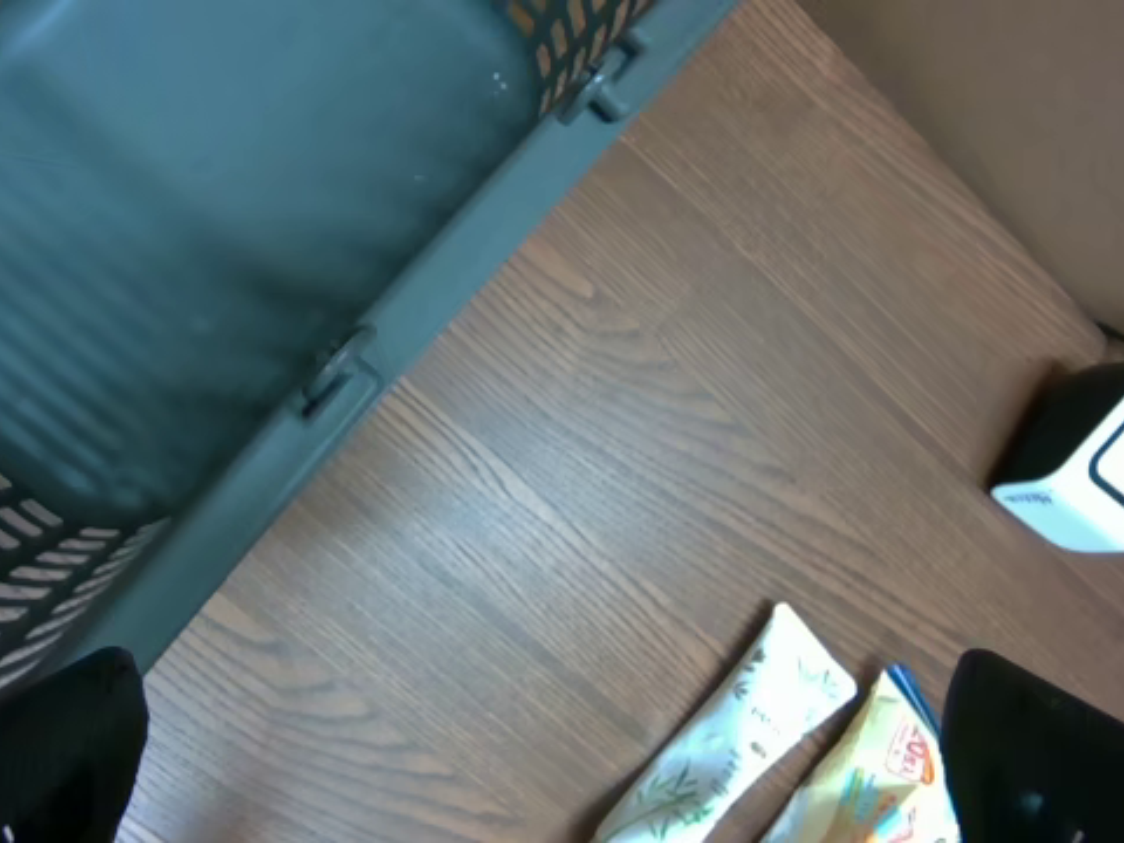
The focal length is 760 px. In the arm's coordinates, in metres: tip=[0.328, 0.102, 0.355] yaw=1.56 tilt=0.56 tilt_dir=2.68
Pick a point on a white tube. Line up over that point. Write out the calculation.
White tube: at (790, 687)
Spot straight below the gripper: (366, 504)
Gap right in the image ~ 0.261 m
Gap up in the image ~ -0.115 m
Image right, in the arm's axes = (cos(yaw), sin(yaw)) = (cos(1.56), sin(1.56)) = (0.011, 1.000)
Image up, in the arm's axes = (-sin(yaw), cos(yaw)) = (-1.000, 0.011)
Move = gap right * image right + gap up * image up = 0.261 * (0.011, 1.000) + (-0.115) * (-1.000, 0.011) = (0.118, 0.260) m
Target = tip + move = (0.328, 0.102) + (0.118, 0.260) = (0.446, 0.362) m
Distance to move = sqrt(0.118**2 + 0.260**2) = 0.286 m
Already lined up (within 0.02 m)? 0.286 >= 0.02, so no
